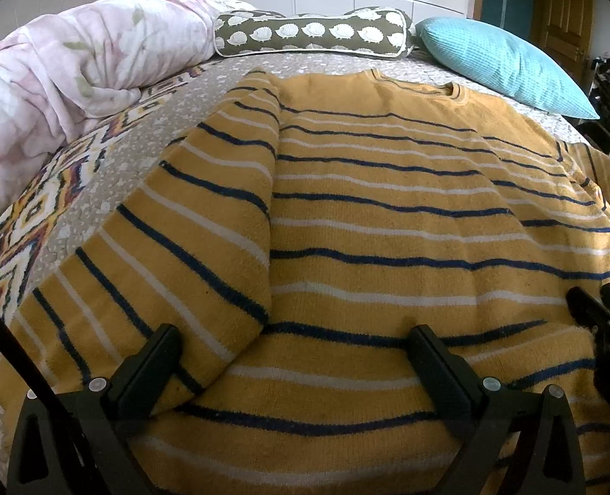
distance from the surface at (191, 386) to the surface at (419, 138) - 228 millimetres
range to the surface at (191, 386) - 84 millimetres
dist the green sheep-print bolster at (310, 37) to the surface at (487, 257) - 486 millimetres
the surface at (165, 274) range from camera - 110 millimetres
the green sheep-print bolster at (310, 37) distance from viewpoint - 384 millimetres
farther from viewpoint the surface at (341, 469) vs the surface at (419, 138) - The surface at (419, 138)
